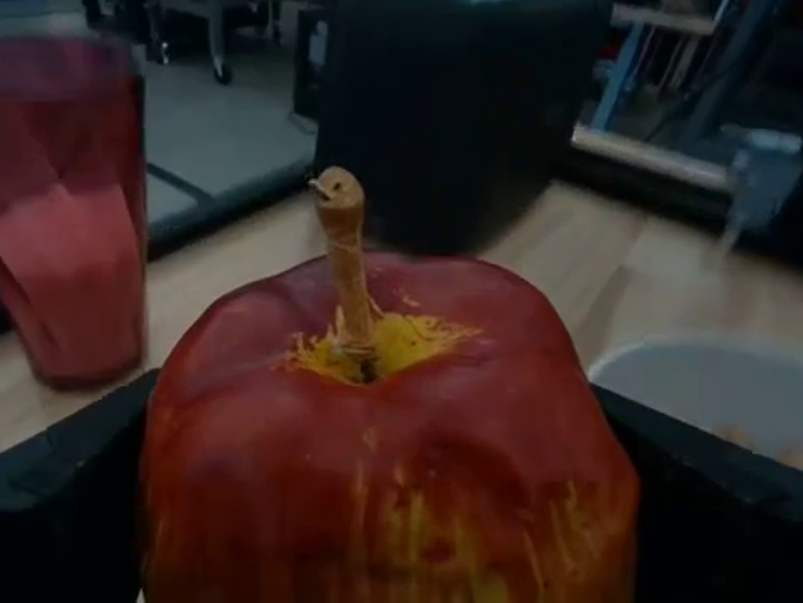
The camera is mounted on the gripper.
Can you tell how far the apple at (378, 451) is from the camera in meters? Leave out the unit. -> 0.060
